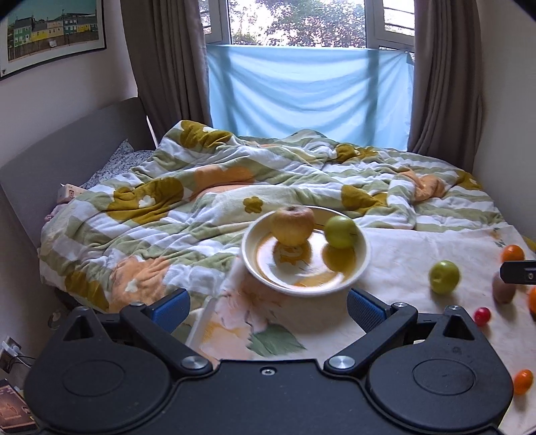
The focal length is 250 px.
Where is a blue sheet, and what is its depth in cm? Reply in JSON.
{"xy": [352, 95], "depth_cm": 128.7}
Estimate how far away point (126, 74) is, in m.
1.16
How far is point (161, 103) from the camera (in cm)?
129.9
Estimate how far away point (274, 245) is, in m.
0.41
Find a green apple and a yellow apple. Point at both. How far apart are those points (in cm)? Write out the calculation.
Green apple: pixel (444, 275), depth ≈ 28.8 cm
Yellow apple: pixel (291, 222), depth ≈ 36.9 cm
Difference across the image ≈ 22.9 cm
Depth difference = 36.9 − 28.8 = 8.1 cm
Distance = √(difference across the image² + depth difference²) = √(22.9² + 8.1²) = 24.3 cm
